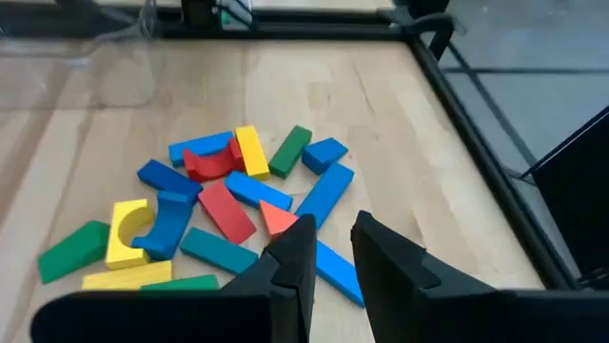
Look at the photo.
[request] What is the depth value of the blue block at (322, 198) in cm?
[reply] 33.5 centimetres
[request] Give me the width of the green block at (79, 251), please. Give it in cm.
[reply] 3.1 centimetres
[request] Who is nearer to the camera, the yellow block at (257, 167) or the green block at (79, 251)?
[reply] The green block
